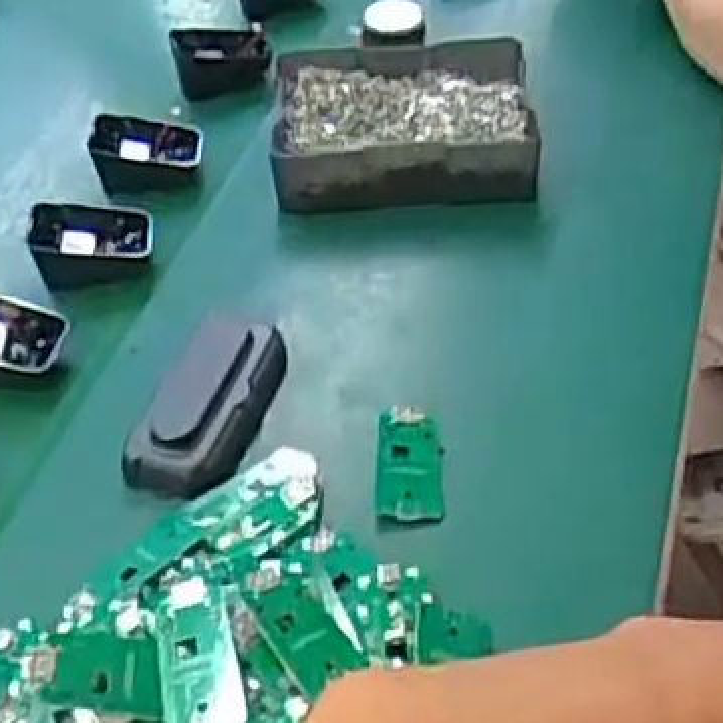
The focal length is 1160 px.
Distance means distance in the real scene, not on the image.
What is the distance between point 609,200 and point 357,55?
19.1 centimetres

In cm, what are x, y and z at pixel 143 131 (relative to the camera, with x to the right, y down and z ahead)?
(-14.1, -14.9, 73.9)

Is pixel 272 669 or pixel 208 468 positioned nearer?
pixel 272 669

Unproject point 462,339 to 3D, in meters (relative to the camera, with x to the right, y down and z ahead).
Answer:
(0.056, -0.013, 0.642)

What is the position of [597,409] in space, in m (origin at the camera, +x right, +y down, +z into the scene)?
(0.128, 0.026, 0.632)

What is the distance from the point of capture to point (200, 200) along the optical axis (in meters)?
0.736

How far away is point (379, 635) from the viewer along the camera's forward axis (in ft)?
1.616

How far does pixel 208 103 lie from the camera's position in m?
0.794

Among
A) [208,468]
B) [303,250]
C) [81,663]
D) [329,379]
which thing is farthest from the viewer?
[303,250]

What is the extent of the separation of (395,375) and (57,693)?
246mm

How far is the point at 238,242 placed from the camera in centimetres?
70.6

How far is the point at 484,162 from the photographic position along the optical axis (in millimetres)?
680

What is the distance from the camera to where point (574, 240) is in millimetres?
681

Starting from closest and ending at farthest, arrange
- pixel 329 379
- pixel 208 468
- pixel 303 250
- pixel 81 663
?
pixel 81 663
pixel 208 468
pixel 329 379
pixel 303 250

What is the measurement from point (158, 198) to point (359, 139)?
13.5 centimetres

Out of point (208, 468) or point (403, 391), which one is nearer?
point (208, 468)

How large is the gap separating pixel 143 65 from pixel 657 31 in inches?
25.09

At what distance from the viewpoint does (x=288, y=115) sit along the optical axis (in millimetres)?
712

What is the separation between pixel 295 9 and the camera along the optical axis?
2.917 ft

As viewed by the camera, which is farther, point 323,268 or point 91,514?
point 323,268

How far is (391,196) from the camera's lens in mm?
688

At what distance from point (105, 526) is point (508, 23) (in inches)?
19.06

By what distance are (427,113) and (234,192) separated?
5.26 inches
